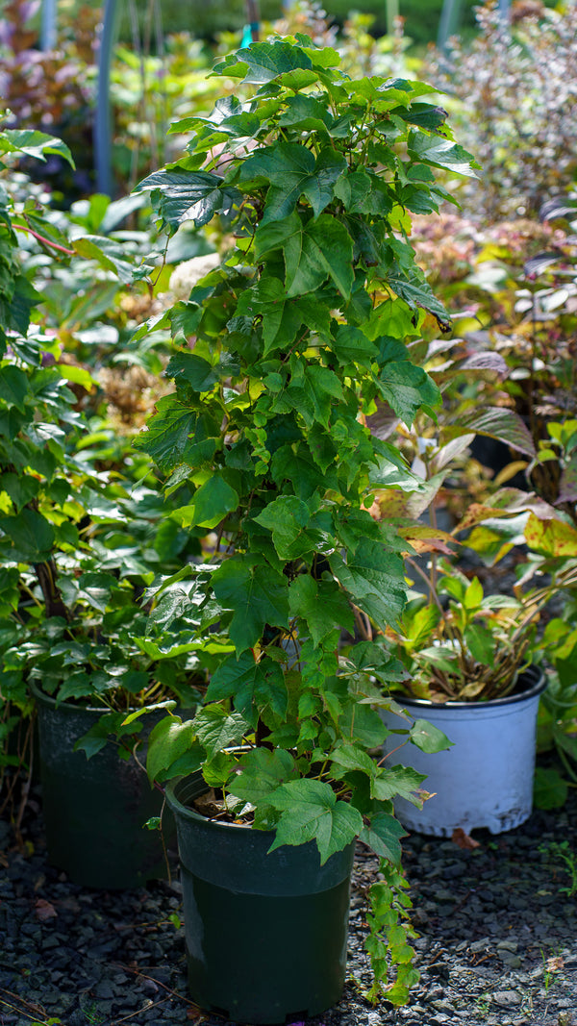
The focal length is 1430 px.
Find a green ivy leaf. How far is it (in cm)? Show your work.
Pixel: (188, 196)
Opposite edges: (136, 187), (238, 202)
Span in pixels = sqrt((238 - 136)^2 + (202 - 187)^2) = 103 px
True span ≈ 12.3 cm
Distance = focal length * true span / span in pixels = 1430 * 12.3 / 103 = 170.8 cm
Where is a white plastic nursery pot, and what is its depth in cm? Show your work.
Pixel: (473, 762)
Opposite edges: (415, 831), (543, 675)
Span in pixels = sqrt((543 - 415)^2 + (831 - 675)^2) = 202 px
True span ≈ 32.0 cm
Distance = focal length * true span / span in pixels = 1430 * 32.0 / 202 = 226.5 cm
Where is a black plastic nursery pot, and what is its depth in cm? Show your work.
Pixel: (95, 806)
Opposite edges: (38, 688), (133, 886)
Span in pixels = sqrt((133 - 38)^2 + (886 - 688)^2) = 220 px
True span ≈ 32.8 cm
Distance = focal length * true span / span in pixels = 1430 * 32.8 / 220 = 213.2 cm
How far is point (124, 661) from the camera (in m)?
2.113
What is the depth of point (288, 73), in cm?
163.1
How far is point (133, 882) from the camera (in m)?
2.169
